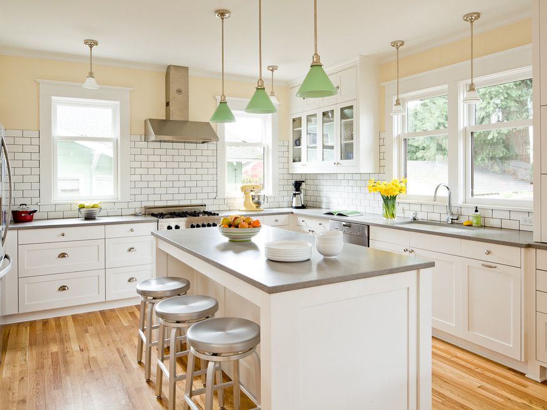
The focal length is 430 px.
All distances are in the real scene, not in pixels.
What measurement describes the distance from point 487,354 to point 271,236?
1.93 meters

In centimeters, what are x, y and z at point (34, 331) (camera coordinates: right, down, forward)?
(-225, 119, 403)

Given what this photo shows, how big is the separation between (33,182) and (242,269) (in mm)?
3713

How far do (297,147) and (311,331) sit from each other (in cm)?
450

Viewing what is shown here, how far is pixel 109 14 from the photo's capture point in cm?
371

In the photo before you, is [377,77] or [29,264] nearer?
[29,264]

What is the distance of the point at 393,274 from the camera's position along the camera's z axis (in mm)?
2148

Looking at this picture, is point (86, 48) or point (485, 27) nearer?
point (485, 27)

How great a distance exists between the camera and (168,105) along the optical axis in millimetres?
5418

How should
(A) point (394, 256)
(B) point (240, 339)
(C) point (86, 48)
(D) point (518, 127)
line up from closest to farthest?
(B) point (240, 339) → (A) point (394, 256) → (D) point (518, 127) → (C) point (86, 48)

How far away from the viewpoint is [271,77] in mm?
5774

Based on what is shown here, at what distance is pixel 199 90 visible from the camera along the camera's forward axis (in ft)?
18.7

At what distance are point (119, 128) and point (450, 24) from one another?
379 cm

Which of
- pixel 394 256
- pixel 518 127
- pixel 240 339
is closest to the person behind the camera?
pixel 240 339

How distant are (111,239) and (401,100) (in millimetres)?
3563

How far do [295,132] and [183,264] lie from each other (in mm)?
3198

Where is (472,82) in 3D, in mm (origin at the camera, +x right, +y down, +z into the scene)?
(1815, -1113, 3936)

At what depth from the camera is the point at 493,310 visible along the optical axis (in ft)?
10.6

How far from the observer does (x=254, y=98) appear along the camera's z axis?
308 centimetres

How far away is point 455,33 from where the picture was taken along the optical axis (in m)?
4.14

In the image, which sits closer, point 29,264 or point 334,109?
point 29,264

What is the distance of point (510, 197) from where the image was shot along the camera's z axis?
3.84 metres

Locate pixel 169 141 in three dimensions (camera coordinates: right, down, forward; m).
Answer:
(-1.33, -0.81, 5.47)
